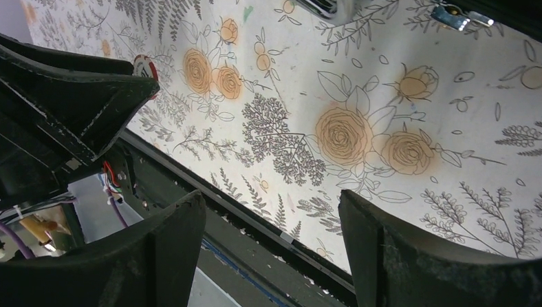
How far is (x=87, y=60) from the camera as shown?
24.3 centimetres

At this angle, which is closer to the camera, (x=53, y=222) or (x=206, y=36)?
(x=206, y=36)

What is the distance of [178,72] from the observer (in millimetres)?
285

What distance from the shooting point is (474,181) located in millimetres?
151

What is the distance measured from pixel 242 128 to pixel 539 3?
0.196 meters

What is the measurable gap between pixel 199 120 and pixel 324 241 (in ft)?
0.527

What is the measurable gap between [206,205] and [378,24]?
0.256 m

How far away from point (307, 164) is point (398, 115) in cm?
7.6

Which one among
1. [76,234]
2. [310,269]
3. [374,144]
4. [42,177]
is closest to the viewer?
[374,144]

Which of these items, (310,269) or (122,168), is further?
(122,168)

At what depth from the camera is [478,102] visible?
0.456 ft

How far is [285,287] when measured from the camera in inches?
11.48

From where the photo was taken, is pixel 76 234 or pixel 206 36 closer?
pixel 206 36

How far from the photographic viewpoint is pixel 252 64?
0.221 meters

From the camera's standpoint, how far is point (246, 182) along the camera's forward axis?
27.4 cm

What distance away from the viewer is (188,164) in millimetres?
332

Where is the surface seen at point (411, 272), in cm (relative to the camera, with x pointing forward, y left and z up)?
(7.0, -3.4, -2.9)

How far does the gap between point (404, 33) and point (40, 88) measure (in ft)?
0.695

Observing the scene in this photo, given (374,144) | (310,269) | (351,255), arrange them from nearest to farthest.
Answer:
(351,255) < (374,144) < (310,269)

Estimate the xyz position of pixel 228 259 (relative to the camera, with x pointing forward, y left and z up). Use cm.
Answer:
(34.6, 5.0, -12.3)

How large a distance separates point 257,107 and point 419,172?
0.408 feet

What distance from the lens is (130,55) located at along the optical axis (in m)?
0.333

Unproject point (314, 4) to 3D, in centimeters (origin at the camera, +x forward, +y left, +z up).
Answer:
(16.7, -2.5, 8.4)
